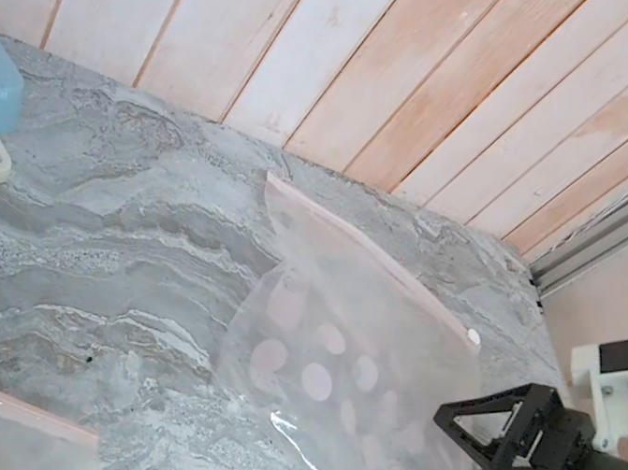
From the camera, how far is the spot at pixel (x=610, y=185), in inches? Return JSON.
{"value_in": 28.3}
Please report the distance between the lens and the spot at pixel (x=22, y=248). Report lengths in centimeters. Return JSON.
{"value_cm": 35.7}
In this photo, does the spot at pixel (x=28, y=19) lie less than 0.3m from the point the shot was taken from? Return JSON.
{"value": false}
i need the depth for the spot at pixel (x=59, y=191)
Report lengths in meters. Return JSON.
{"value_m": 0.394}
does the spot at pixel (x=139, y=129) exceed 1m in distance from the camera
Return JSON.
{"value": false}
